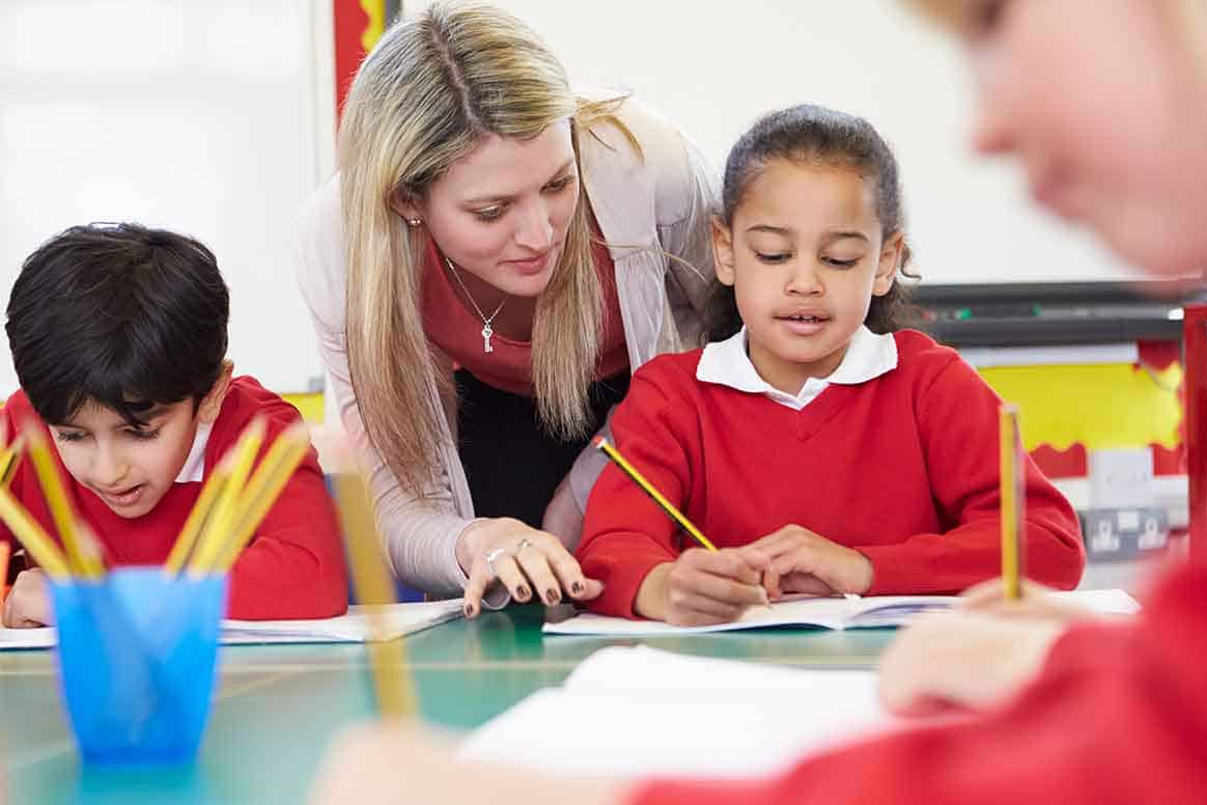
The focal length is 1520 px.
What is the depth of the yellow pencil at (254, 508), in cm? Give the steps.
Opposite edges: (305, 426), (209, 569)
Actual size parallel to the image plane: about 7.9 cm
Apparent size = sqrt((305 - 209)^2 + (569 - 426)^2) = 172 px
Distance = focal length * actual size / apparent size = 1520 * 7.9 / 172 = 69.8 cm
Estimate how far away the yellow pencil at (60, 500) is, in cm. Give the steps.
Opposite edges: (40, 431), (90, 578)
Actual size parallel to the image plane: about 6.6 cm
Apparent size = sqrt((90 - 40)^2 + (578 - 431)^2) = 155 px
Distance = focal length * actual size / apparent size = 1520 * 6.6 / 155 = 64.7 cm
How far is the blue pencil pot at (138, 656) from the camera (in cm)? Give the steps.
Opposite edges: (138, 568), (138, 768)
Actual size parallel to the image plane: about 9.5 cm
Apparent size = 768 - 568 = 200 px
Distance = focal length * actual size / apparent size = 1520 * 9.5 / 200 = 72.2 cm
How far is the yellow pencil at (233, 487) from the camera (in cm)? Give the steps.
Opposite edges: (257, 418), (211, 573)
Actual size parallel to the image plane: about 7.7 cm
Apparent size = sqrt((257 - 211)^2 + (573 - 418)^2) = 162 px
Distance = focal length * actual size / apparent size = 1520 * 7.7 / 162 = 72.2 cm
